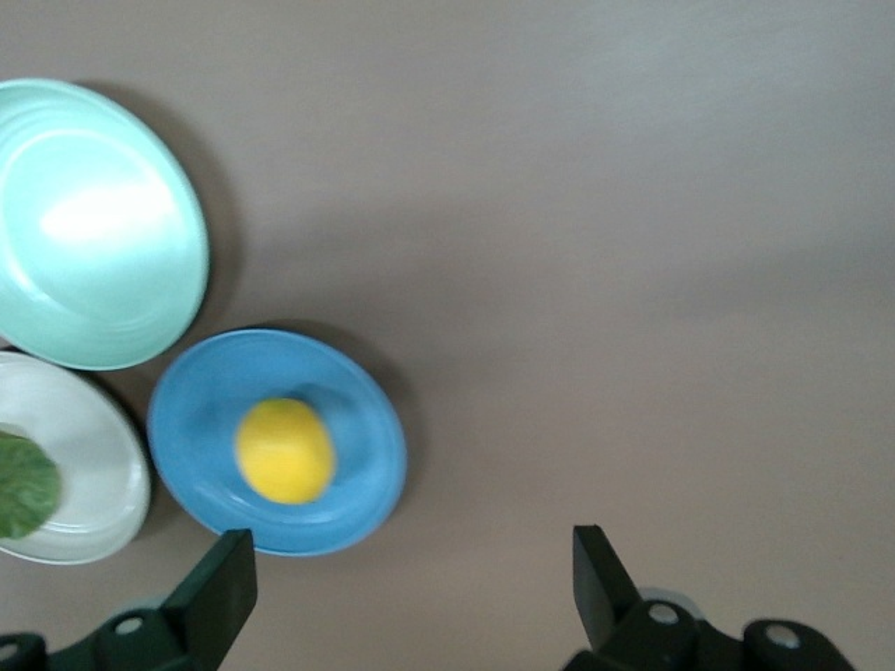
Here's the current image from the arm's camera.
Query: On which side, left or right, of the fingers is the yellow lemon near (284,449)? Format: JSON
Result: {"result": "left"}
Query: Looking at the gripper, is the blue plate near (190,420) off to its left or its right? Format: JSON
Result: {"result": "left"}
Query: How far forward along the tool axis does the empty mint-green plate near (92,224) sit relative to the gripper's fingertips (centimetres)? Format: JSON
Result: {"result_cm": 24}
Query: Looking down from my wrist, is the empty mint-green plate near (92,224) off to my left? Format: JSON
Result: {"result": true}
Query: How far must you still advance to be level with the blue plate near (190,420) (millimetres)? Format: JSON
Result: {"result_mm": 263}
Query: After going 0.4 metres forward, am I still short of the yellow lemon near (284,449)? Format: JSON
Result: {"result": false}
